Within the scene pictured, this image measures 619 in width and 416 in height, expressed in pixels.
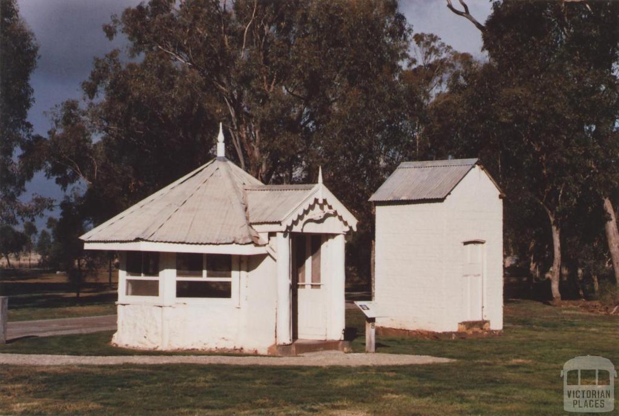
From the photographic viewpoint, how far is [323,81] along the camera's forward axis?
34.1 m

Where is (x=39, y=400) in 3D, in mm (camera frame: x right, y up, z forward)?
(-3759, -2682, 10906)

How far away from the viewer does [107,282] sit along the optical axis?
73062 millimetres

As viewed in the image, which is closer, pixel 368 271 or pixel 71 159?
pixel 71 159

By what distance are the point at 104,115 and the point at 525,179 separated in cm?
2143

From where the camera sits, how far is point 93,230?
715 inches

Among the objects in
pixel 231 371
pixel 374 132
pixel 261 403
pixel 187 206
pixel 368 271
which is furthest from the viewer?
pixel 368 271

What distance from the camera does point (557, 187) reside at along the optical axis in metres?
35.7

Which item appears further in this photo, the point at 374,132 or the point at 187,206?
the point at 374,132

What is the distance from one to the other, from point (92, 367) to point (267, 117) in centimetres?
2070

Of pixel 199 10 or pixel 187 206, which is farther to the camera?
pixel 199 10

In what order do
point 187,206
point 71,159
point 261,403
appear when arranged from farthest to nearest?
point 71,159, point 187,206, point 261,403

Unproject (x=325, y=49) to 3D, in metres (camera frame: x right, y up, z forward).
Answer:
(0.69, 6.85, 33.81)

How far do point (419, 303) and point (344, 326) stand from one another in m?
3.59

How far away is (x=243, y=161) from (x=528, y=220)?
19.5 metres

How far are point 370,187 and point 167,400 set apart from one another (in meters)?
23.3

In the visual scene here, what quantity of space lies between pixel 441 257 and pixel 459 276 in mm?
708

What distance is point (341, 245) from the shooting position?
718 inches

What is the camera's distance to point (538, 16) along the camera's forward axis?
36.0m

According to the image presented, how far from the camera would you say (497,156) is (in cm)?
4009

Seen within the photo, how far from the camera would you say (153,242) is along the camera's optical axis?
16703mm

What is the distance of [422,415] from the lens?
1043 centimetres

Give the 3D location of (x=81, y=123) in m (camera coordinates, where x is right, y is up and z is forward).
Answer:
(-12.02, 4.47, 41.25)
